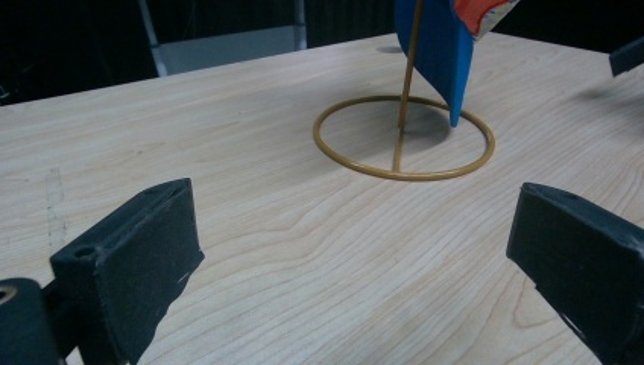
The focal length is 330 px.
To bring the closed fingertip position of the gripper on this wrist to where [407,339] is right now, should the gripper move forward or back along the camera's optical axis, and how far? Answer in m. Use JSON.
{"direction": "forward", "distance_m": 0.030}

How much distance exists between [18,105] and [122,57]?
120.4 cm

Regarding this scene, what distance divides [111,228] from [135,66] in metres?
1.653

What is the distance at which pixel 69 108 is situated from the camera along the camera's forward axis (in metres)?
0.359

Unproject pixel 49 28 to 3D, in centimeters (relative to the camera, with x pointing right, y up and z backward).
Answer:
(-107.8, 61.3, -129.8)

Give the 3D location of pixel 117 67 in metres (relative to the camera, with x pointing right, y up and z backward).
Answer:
(-0.854, 0.482, -1.374)

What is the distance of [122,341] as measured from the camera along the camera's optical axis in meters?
0.063

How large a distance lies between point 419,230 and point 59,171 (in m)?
0.275

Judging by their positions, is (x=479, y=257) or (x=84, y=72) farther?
(x=84, y=72)

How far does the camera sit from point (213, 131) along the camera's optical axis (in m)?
0.309

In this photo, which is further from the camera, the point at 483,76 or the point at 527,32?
the point at 527,32

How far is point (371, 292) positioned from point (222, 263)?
81mm

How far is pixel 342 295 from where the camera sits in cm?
16.2

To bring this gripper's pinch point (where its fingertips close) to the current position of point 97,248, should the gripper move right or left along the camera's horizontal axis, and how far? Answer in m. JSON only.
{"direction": "left", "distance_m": 0.051}

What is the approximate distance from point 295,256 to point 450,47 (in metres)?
0.186

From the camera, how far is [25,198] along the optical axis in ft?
0.755

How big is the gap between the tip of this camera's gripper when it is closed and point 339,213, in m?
0.100

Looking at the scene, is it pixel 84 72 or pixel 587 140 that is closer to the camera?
pixel 587 140

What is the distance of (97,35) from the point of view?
1.264 metres

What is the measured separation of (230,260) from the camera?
0.181 metres

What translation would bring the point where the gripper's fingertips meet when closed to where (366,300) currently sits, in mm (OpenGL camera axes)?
(12, -51, -47)

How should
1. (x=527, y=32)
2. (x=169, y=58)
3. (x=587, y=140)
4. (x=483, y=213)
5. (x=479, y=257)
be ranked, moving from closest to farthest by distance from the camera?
(x=479, y=257), (x=483, y=213), (x=587, y=140), (x=527, y=32), (x=169, y=58)

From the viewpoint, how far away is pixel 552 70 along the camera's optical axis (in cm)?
44.4

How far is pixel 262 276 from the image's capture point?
17.3 cm

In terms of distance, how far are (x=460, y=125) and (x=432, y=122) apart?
0.088 ft

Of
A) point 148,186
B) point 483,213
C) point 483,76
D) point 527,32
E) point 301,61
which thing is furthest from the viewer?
point 527,32

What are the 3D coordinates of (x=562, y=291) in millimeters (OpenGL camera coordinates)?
(51, -23, -69)
